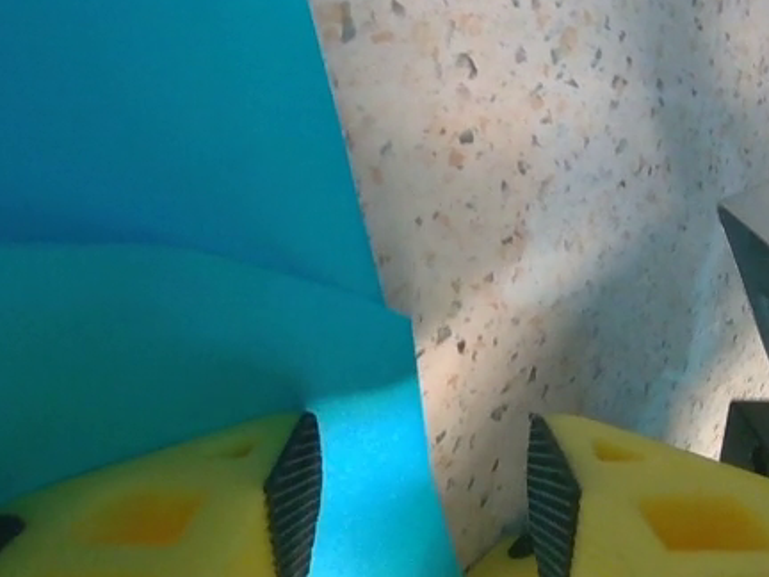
### Alignment to the blue paper located at 15,367, two components please: lateral and vertical. (in centimetres) Round it. Spell it out.
Four centimetres left / three centimetres up.

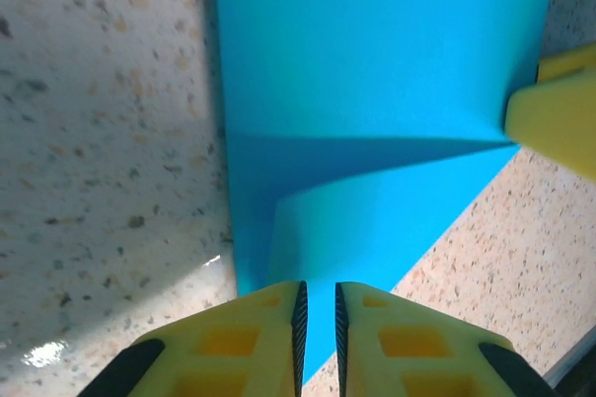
### Alignment to the blue paper located at 378,41, two components please: lateral and vertical. (in centimetres) Round it. Spell it out.
One centimetre right / five centimetres up.

